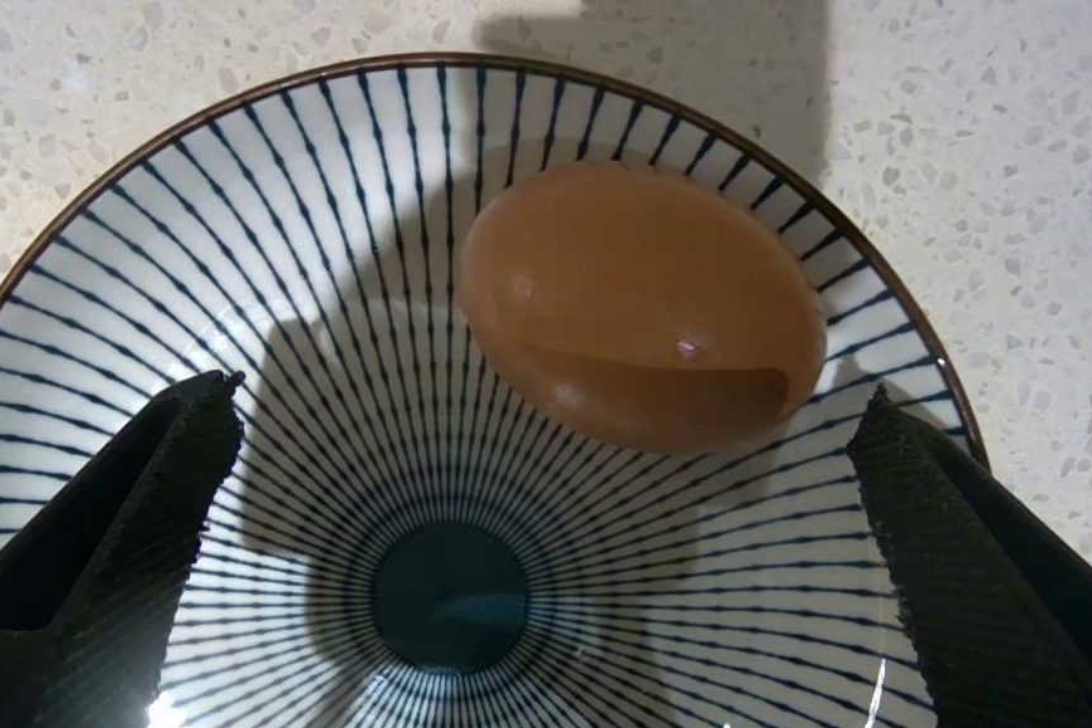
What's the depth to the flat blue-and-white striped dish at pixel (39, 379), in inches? In camera coordinates, the flat blue-and-white striped dish at pixel (39, 379) has a depth of 5.5 inches.
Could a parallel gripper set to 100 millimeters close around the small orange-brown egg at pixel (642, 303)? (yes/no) Yes
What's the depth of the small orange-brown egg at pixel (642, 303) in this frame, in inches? Along the camera's viewing axis, the small orange-brown egg at pixel (642, 303) is 4.7 inches out.
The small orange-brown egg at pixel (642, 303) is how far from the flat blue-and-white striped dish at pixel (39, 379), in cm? Straight-line distance, the flat blue-and-white striped dish at pixel (39, 379) to the small orange-brown egg at pixel (642, 303): 10.2 centimeters.
